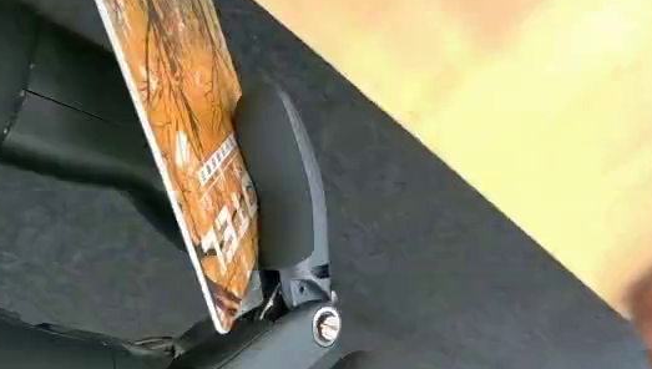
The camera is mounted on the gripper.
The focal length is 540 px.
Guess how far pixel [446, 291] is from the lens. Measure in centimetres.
The depth is 176.7 centimetres.
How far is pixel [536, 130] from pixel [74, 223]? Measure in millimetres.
I'd say 1016 millimetres.
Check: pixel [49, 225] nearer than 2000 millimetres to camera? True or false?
True.
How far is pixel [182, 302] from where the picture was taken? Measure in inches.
Pixel [182, 302] sits about 53.1 inches away.
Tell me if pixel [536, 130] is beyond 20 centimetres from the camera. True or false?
True.
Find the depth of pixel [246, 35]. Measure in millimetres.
About 1003 millimetres.
